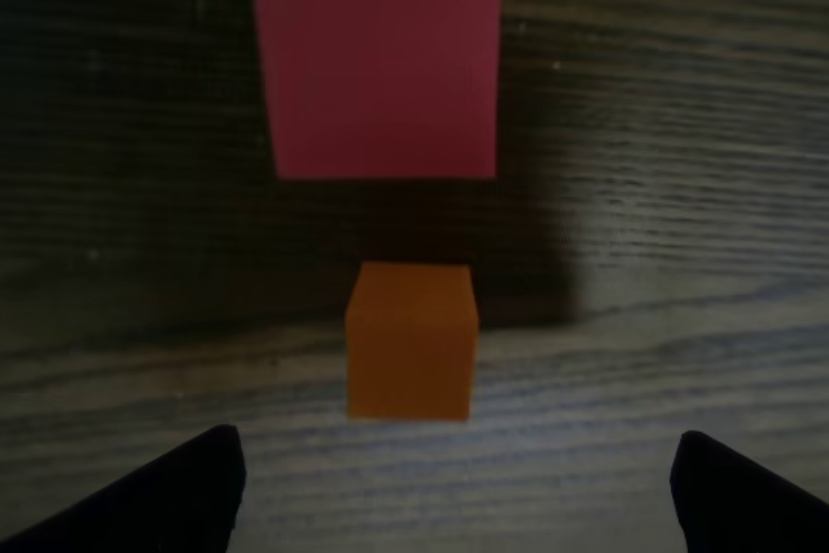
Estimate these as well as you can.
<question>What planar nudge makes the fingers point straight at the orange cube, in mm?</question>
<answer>left by 8 and up by 22</answer>
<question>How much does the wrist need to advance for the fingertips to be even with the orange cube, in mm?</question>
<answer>10</answer>
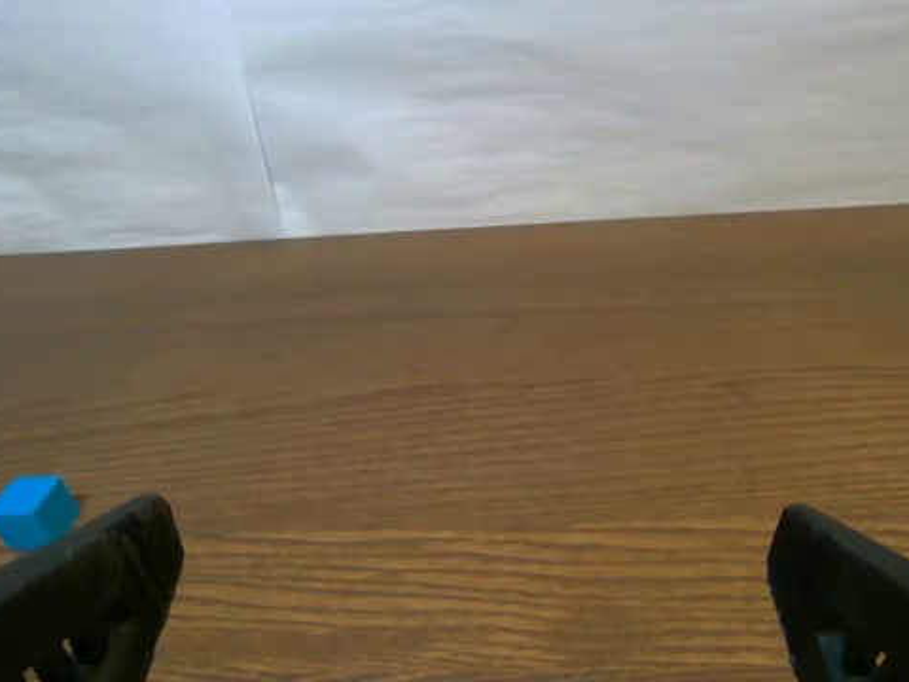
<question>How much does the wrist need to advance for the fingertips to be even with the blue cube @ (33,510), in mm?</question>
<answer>129</answer>
